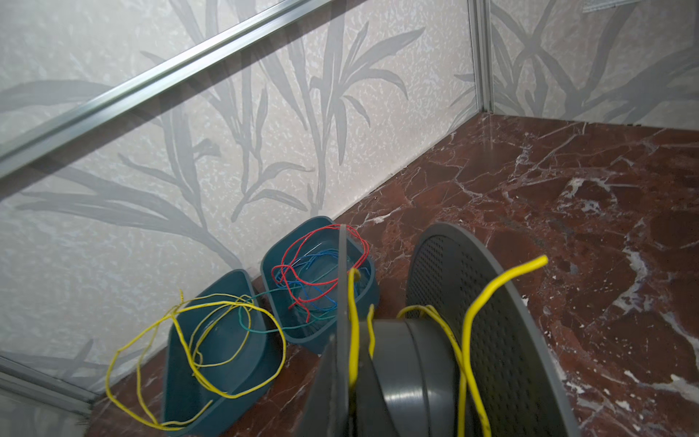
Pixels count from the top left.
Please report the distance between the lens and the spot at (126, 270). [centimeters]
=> 48.4 centimeters
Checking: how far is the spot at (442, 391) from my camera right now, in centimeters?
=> 11.4 centimeters
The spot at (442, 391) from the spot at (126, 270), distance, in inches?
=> 23.9 inches
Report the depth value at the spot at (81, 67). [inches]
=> 14.3 inches
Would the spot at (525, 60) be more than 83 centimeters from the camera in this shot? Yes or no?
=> No
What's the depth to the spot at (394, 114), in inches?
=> 25.0 inches
